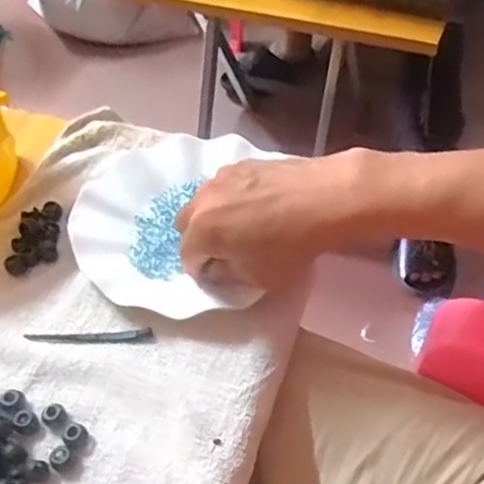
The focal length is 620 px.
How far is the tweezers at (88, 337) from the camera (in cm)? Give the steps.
Edges: (27, 340), (154, 334)
True size across the view: about 9.0 cm
Size in the image = sqrt((154 - 27)^2 + (340 - 334)^2) = 127 px
Distance from the camera = focal length * true size / size in the image = 620 * 9.0 / 127 = 43.9 cm
